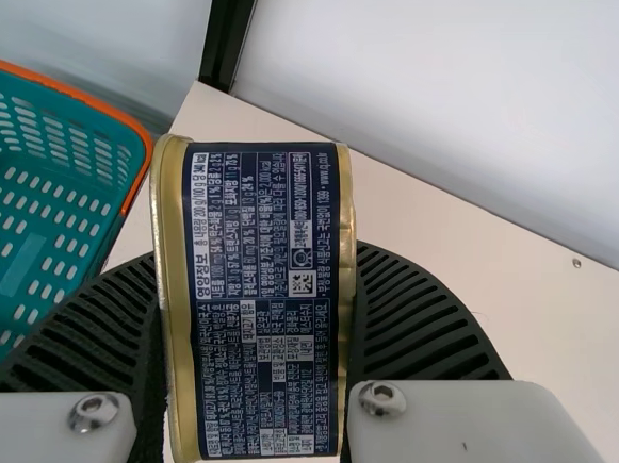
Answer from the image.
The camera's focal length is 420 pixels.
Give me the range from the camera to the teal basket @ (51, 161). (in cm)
Looks like 62.5 cm.

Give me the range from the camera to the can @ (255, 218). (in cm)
Looks like 9.8 cm.

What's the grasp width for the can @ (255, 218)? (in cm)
4.7 cm

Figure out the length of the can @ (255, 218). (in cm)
Roughly 8.2 cm.

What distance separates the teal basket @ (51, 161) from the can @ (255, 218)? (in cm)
Around 64.9 cm.

